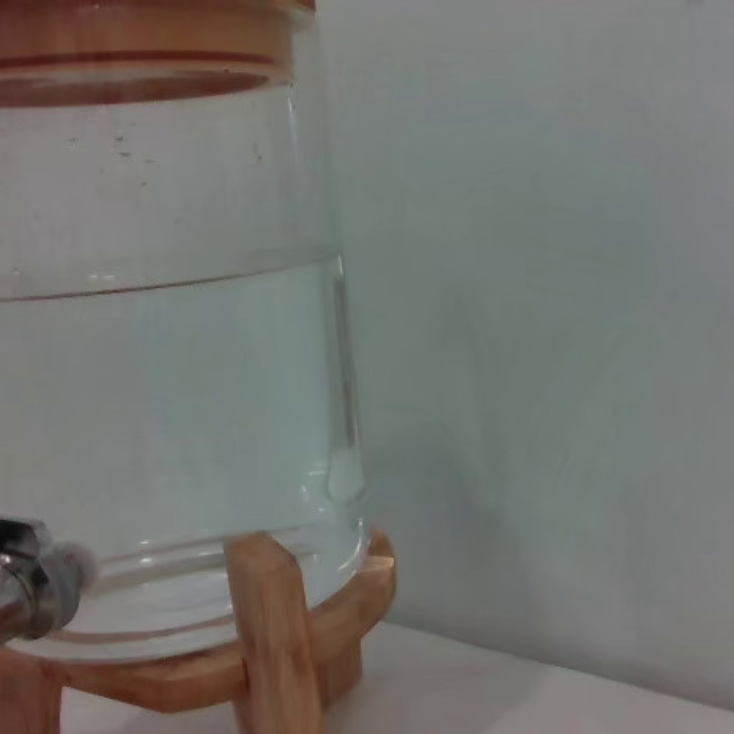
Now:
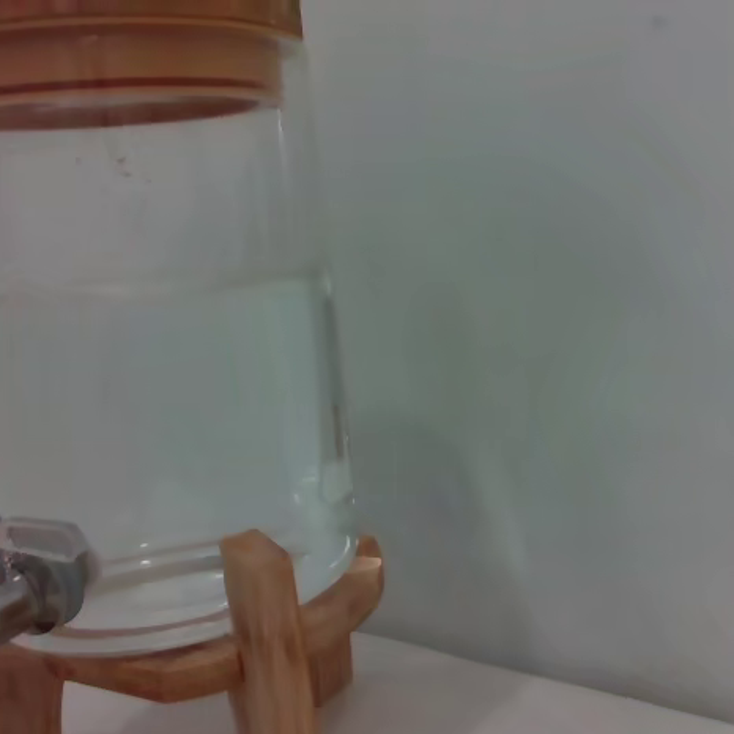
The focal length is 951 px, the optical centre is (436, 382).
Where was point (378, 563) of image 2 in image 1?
[391, 562]
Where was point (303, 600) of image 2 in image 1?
[311, 605]
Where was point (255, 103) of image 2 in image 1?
[265, 78]
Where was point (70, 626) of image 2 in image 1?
[66, 629]
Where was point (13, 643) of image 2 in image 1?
[7, 647]
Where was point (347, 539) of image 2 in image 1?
[358, 537]
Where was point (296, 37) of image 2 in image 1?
[308, 8]
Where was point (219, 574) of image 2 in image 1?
[223, 574]
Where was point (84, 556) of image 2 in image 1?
[78, 559]
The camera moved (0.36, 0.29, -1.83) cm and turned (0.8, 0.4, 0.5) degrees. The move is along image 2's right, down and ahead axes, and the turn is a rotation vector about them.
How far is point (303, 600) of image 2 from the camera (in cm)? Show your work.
Match in image 1: (311, 605)
Lens distortion: small
With the camera's turn undone = (311, 605) rotated by (-0.8, -0.4, -0.5) degrees = (306, 620)
Disparity in y = 620 - 600 = 20 px
Pixels from centre = 620 - 382 = 238 px
Depth = (focal length · move down - pixels from centre · move ahead) / disparity = (951 · 0.29 - 238 · (-1.83)) / 20 = (275.79 - (-435.54)) / 20 = 711.33 / 20 = 35.6 cm
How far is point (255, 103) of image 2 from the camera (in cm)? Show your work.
Match in image 1: (265, 78)
Lens distortion: small
With the camera's turn undone = (265, 78) rotated by (-0.8, -0.4, -0.5) degrees = (256, 94)
Disparity in y = 94 - 103 = -9 px, too small to triangulate
Estimated depth ≈ 33.5 cm
